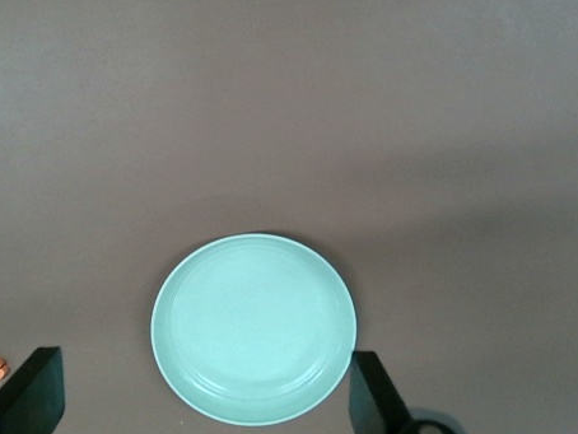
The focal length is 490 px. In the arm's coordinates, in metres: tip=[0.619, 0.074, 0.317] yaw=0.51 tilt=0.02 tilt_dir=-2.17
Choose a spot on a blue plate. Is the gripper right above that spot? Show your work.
Blue plate: pixel (253, 327)
Spot straight below the gripper: (236, 202)
Error right in the image ≈ 0.015 m
Error up in the image ≈ -0.127 m
Image right, in the arm's axes = (cos(yaw), sin(yaw)) = (cos(0.51), sin(0.51)) = (0.873, 0.488)
Image up, in the arm's axes = (-sin(yaw), cos(yaw)) = (-0.488, 0.873)
Move = error right * image right + error up * image up = 0.015 * (0.873, 0.488) + (-0.127) * (-0.488, 0.873) = (0.075, -0.104) m
Goal = tip + move = (0.619, 0.074) + (0.075, -0.104) = (0.694, -0.030) m
Length of the move = sqrt(0.075^2 + (-0.104)^2) = 0.128 m
Lined up (within 0.02 m)? 0.128 >= 0.02, so no
